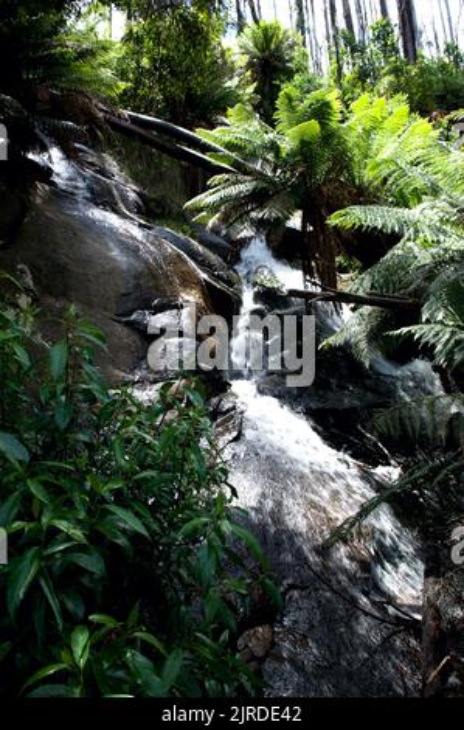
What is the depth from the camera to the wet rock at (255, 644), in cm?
233.9
